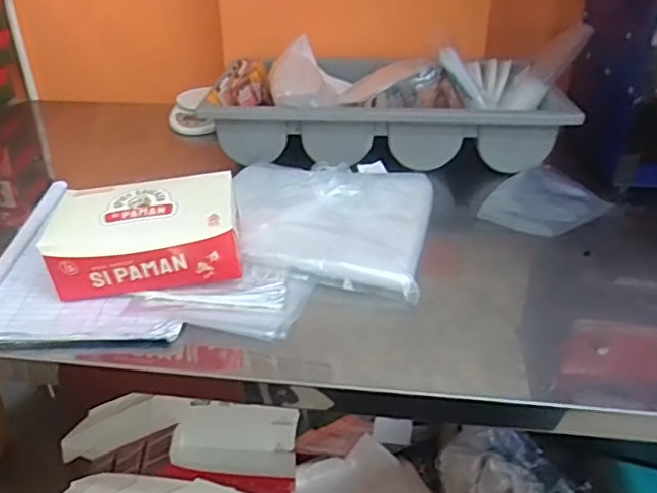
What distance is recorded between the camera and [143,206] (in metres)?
0.566

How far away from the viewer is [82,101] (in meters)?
1.216

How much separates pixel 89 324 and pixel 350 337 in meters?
0.241

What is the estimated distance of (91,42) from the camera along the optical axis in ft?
3.800

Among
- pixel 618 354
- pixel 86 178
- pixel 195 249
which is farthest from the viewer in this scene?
pixel 86 178

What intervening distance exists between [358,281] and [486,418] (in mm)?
174

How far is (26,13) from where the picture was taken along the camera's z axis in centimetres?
115.8

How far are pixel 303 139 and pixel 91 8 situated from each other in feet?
1.974

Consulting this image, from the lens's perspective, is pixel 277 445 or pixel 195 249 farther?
pixel 277 445

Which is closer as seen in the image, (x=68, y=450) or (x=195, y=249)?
(x=195, y=249)

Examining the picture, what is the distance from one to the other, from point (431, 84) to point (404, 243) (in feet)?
1.455

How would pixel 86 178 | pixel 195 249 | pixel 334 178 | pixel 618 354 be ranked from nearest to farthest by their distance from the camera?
pixel 195 249 → pixel 334 178 → pixel 618 354 → pixel 86 178

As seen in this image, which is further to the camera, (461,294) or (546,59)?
(546,59)

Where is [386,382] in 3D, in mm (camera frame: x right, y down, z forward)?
(47, 112, 498)

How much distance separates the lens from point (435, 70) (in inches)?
39.68

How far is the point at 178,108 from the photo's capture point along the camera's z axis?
3.367 feet

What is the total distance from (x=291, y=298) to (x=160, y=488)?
0.653 metres

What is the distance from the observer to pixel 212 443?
1.159m

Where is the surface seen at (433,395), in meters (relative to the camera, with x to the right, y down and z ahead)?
(0.083, 0.118, 0.483)

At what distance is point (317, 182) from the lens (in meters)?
0.742

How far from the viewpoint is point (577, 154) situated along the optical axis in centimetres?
91.3

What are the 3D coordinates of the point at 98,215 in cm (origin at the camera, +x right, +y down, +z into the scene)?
(-22.0, -3.0, 55.8)

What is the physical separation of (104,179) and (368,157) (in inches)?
19.57
